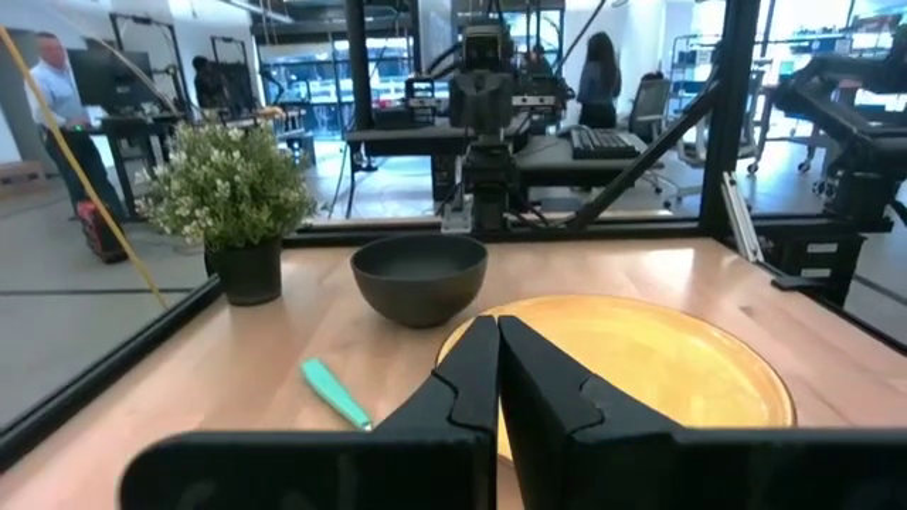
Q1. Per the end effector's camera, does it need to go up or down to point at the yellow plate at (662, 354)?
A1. down

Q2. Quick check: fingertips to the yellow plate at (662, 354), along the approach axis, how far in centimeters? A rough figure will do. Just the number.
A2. 26

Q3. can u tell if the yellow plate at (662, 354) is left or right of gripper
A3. right

